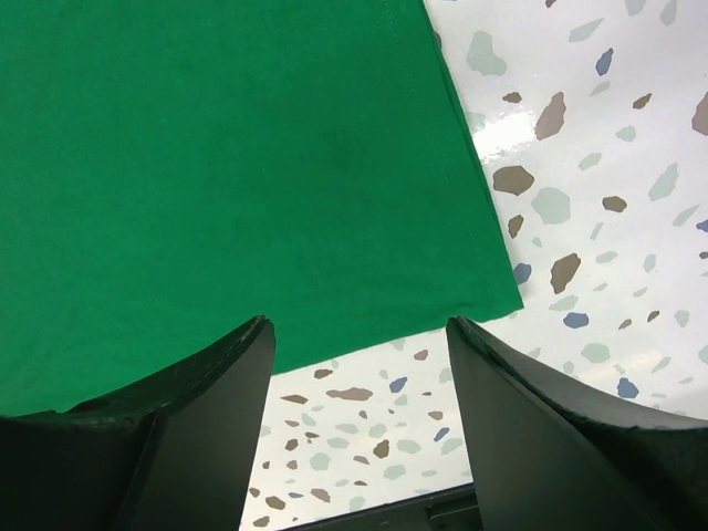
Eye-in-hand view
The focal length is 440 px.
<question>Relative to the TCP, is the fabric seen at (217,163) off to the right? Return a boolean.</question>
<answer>False</answer>
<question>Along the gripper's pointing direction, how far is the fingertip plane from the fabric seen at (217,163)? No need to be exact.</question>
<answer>4 in.</answer>
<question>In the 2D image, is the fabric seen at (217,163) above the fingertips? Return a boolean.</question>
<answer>True.</answer>
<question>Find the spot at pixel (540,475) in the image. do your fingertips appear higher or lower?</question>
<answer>Higher.</answer>
